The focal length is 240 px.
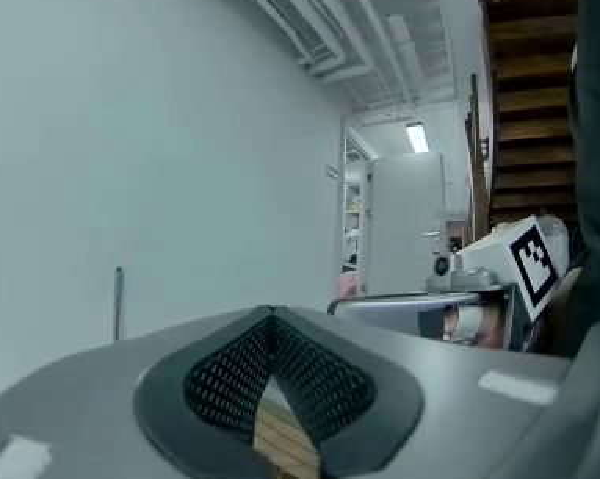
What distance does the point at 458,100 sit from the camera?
1953mm

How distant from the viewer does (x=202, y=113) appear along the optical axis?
892mm

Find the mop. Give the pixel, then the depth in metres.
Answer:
(118, 302), 0.681 metres

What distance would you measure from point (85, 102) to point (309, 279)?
5.404 feet

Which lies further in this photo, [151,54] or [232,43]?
[232,43]

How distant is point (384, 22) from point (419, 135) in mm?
1710

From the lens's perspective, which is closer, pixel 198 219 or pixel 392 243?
pixel 198 219

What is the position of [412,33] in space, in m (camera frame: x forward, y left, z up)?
(1.352, -0.951, 1.542)

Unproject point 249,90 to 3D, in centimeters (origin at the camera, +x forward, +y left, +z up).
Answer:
(111.2, 26.4, 82.1)

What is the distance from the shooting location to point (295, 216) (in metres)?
1.555

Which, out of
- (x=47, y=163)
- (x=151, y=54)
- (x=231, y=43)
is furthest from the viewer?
(x=231, y=43)

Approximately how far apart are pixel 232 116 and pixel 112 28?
67.1 centimetres

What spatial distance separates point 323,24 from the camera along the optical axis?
1.098 metres

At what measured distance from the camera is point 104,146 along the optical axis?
0.585 metres

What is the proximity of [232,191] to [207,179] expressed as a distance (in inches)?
6.09

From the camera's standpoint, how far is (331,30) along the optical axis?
1.175 metres

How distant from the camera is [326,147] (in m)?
1.893

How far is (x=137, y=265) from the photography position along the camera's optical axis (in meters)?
0.743
